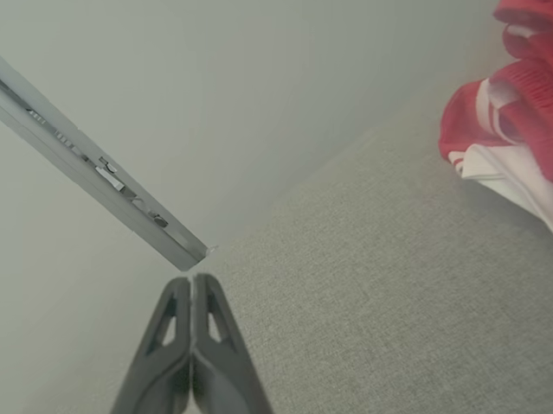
[request] How far does the point at (267, 114) lie from the point of view of this shot in inches? No need to be exact.
[reply] 27in or so.
[request] Depth reading at the point at (533, 346) in inches? No need to be exact.
[reply] That's 8in.
[request] Does the gap between the lens and the point at (47, 290) exceed 40in? Answer yes or no.
[reply] No.
